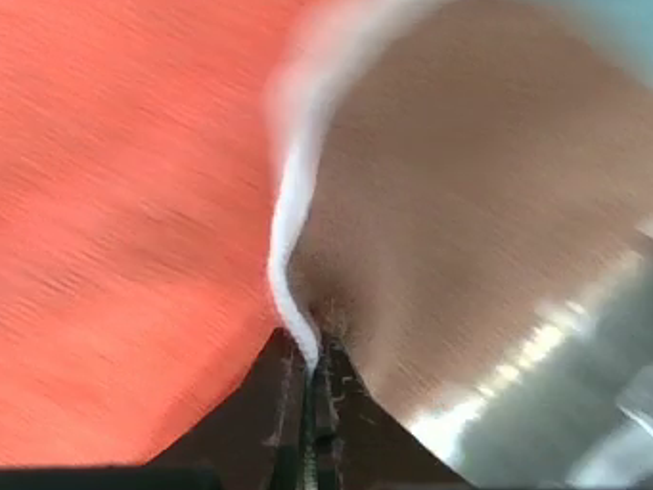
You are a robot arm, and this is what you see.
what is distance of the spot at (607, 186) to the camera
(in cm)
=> Maybe 15.1 centimetres.
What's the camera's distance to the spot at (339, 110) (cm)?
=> Maybe 14.5 centimetres.
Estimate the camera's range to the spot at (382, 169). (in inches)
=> Looks like 5.9 inches.
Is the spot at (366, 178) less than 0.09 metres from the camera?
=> No.
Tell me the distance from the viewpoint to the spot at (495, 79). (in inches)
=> About 5.6 inches.
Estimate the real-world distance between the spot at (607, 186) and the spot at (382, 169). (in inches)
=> Approximately 1.8 inches.
